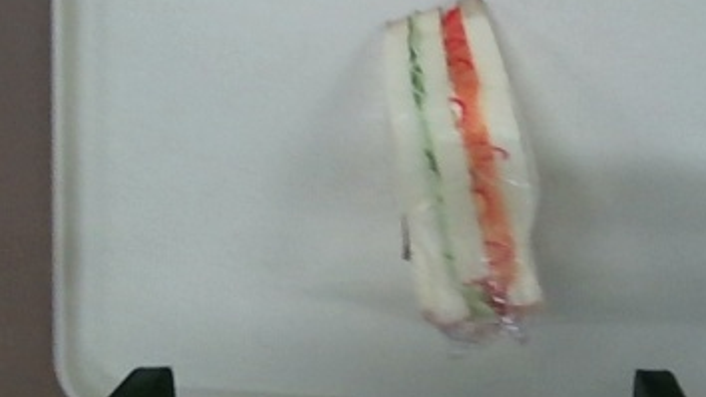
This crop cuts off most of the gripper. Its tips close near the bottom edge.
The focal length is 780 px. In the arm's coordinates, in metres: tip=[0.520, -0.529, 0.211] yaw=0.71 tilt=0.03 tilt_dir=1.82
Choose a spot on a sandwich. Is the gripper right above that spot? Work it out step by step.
Sandwich: at (465, 174)
Going straight down, the gripper lands at: (430, 219)
Offset right in the picture ≈ 0.014 m
Offset up in the picture ≈ 0.016 m
Picture right, in the arm's axes = (cos(yaw), sin(yaw)) = (cos(0.71), sin(0.71)) = (0.758, 0.652)
Picture up, in the arm's axes = (-sin(yaw), cos(yaw)) = (-0.652, 0.758)
Move = offset right * picture right + offset up * picture up = 0.014 * (0.758, 0.652) + 0.016 * (-0.652, 0.758) = (0.000, 0.021) m
Target = tip + move = (0.520, -0.529) + (0.000, 0.021) = (0.520, -0.508) m
Distance to move = sqrt(0.000^2 + 0.021^2) = 0.021 m
Lined up (within 0.02 m)? 0.021 >= 0.02, so no
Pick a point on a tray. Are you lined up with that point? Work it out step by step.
Tray: at (184, 44)
Going straight down, the gripper lands at: (430, 219)
Offset right in the picture ≈ -0.114 m
Offset up in the picture ≈ 0.067 m
Picture right, in the arm's axes = (cos(yaw), sin(yaw)) = (cos(0.71), sin(0.71)) = (0.758, 0.652)
Picture up, in the arm's axes = (-sin(yaw), cos(yaw)) = (-0.652, 0.758)
Move = offset right * picture right + offset up * picture up = -0.114 * (0.758, 0.652) + 0.067 * (-0.652, 0.758) = (-0.130, -0.024) m
Target = tip + move = (0.520, -0.529) + (-0.130, -0.024) = (0.390, -0.553) m
Distance to move = sqrt((-0.130)^2 + (-0.024)^2) = 0.132 m
Lined up (within 0.02 m)? 0.132 >= 0.02, so no
